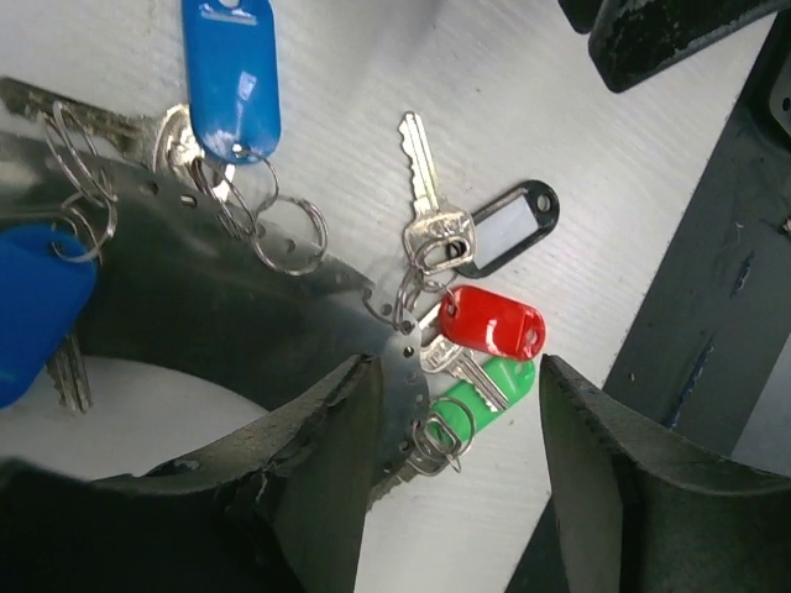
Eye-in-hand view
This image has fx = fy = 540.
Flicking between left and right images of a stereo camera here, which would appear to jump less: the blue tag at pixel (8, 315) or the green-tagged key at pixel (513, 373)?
the green-tagged key
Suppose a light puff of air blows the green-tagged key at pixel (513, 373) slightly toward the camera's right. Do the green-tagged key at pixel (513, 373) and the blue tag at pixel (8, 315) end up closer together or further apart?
further apart
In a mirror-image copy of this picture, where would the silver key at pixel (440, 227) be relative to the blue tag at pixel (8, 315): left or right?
left
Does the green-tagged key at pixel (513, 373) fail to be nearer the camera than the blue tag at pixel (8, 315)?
yes
